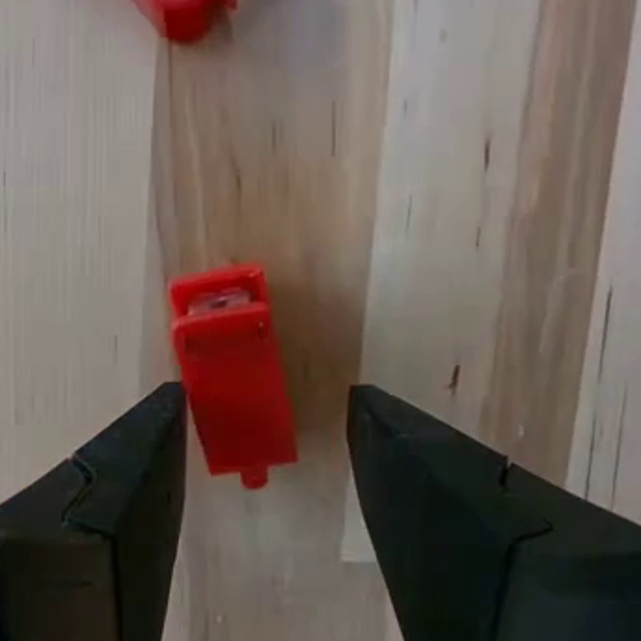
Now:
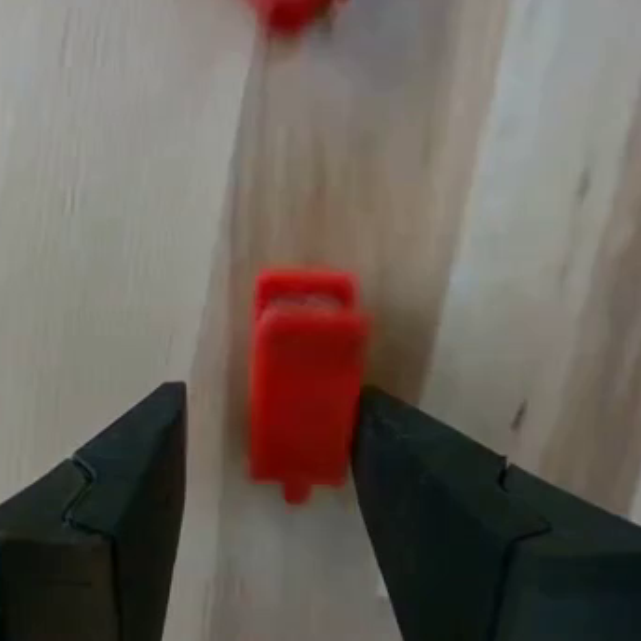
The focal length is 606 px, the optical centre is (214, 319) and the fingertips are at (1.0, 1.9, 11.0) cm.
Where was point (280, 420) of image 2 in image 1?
[222, 411]
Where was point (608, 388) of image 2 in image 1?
[535, 342]
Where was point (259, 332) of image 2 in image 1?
[184, 329]
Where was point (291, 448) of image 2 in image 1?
[239, 435]
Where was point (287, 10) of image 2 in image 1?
[178, 23]
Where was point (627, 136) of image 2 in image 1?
[523, 102]
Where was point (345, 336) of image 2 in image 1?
[265, 326]
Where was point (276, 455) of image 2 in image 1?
[226, 445]
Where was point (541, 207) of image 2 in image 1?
[450, 178]
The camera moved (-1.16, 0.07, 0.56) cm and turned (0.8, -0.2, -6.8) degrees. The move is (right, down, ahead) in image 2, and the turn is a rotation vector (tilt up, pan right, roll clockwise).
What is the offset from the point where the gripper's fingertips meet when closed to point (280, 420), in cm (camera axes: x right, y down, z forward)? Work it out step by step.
Same point in image 1: (222, 411)
Lens distortion: small
Corrected for the turn = (222, 411) rotated by (-0.8, 0.2, 6.8) degrees = (213, 420)
Disparity in x = 213 - 280 = -67 px
Pixels from centre = 213 - 214 = -1 px
Depth = (focal length * move right - pixels from centre * move ahead) / disparity = (606 * (-1.16) - (-1) * 0.56) / (-67) = (-702.96 - (-0.56)) / (-67) = -702.4 / (-67) = 10.5 cm
Right of the camera = (x - centre x) * depth / focal length = (280 - 214) * 10.5 / 606 = 1.1 cm
Down from the camera = (y - centre y) * depth / focal length = (420 - 319) * 10.5 / 606 = 1.8 cm
Offset = (right, down, depth) - fingertips = (1.1, 1.8, 10.5) - (1.0, 1.9, 11.0) = (0.1, -0.1, -0.5) cm
Would the fingertips close on that exact spot? yes
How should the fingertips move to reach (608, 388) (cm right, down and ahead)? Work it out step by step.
Same point in image 1: (535, 342)
Lens distortion: small
Corrected for the turn = (535, 342) rotated by (-0.8, 0.2, 6.8) degrees = (533, 389)
Disparity in x = 533 - 608 = -75 px
Pixels from centre = 533 - 214 = 319 px
Depth = (focal length * move right - pixels from centre * move ahead) / disparity = (606 * (-1.16) - 319 * 0.56) / (-75) = (-702.96 - 178.64) / (-75) = -881.6 / (-75) = 11.8 cm
Right of the camera = (x - centre x) * depth / focal length = (608 - 214) * 11.8 / 606 = 7.7 cm
Down from the camera = (y - centre y) * depth / focal length = (388 - 319) * 11.8 / 606 = 1.3 cm
Offset = (right, down, depth) - fingertips = (7.7, 1.3, 11.8) - (1.0, 1.9, 11.0) = (6.7, -0.6, 0.8) cm
Would the fingertips close on that exact spot? no
